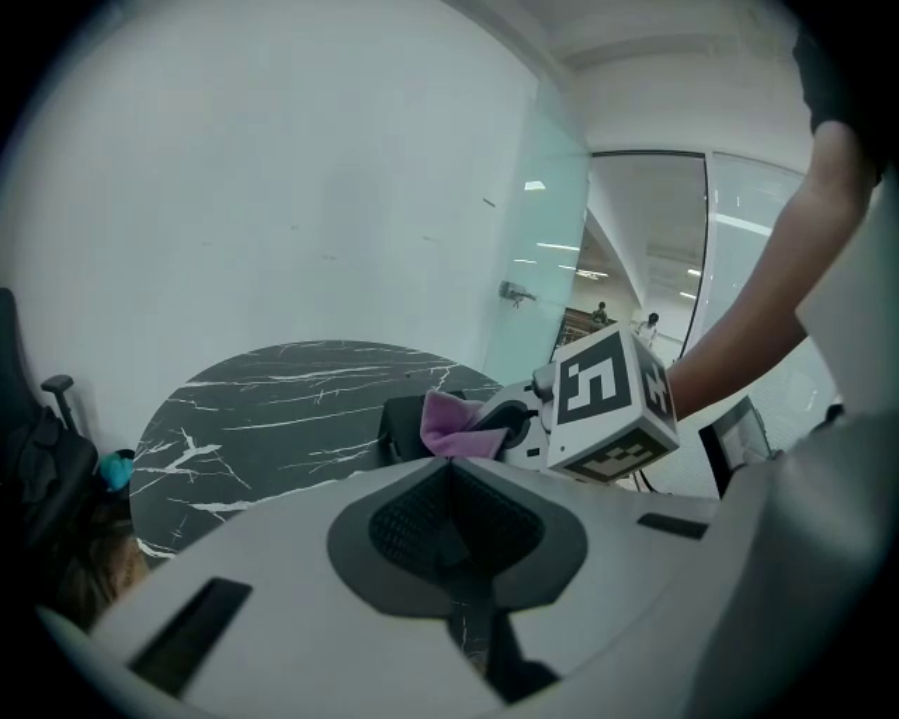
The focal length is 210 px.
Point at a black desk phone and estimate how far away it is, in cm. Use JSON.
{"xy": [405, 426], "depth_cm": 23.3}
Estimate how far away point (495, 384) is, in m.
0.63
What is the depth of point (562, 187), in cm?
105.1
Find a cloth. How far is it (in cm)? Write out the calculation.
Position in the image: (453, 421)
Edge pixels: (421, 419), (505, 438)
Size in the image = √((505 − 421)² + (438 − 419)²) = 86 px
Real size ≈ 8.9 cm
Distance from the camera = focal length × real size ÷ size in the image = 210 × 8.9 ÷ 86 = 21.7 cm
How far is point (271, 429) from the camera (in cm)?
26.5
